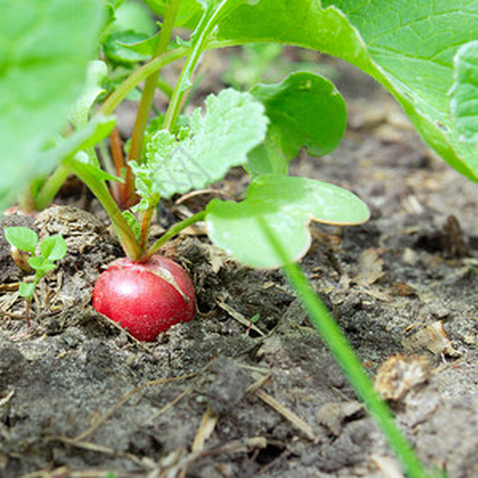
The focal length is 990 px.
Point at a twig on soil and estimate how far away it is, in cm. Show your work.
Pixel: (125, 400)
Edges: (66, 438), (196, 373)
Span in pixels = √((196 - 66)² + (438 - 373)²) = 145 px
Actual span ≈ 3.5 cm
Depth = focal length × actual span / span in pixels = 990 × 3.5 / 145 = 23.9 cm
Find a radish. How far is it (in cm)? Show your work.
Pixel: (145, 295)
Edges: (93, 292), (195, 300)
Span in pixels = √((195 - 93)² + (300 - 292)²) = 102 px
Actual span ≈ 2.8 cm
Depth = focal length × actual span / span in pixels = 990 × 2.8 / 102 = 27.2 cm
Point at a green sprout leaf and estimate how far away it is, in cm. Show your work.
Pixel: (279, 217)
Edges: (209, 235), (362, 201)
Span in pixels = √((362 - 209)² + (235 - 201)²) = 157 px
Actual span ≈ 3.8 cm
Depth = focal length × actual span / span in pixels = 990 × 3.8 / 157 = 24.0 cm
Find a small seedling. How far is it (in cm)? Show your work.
Pixel: (32, 257)
Edges: (27, 309), (32, 230)
Span in pixels = √((32 - 27)² + (309 - 230)²) = 79 px
Actual span ≈ 2.1 cm
Depth = focal length × actual span / span in pixels = 990 × 2.1 / 79 = 26.3 cm
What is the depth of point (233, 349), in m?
0.260
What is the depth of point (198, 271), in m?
0.289
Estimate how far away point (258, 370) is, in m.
0.251
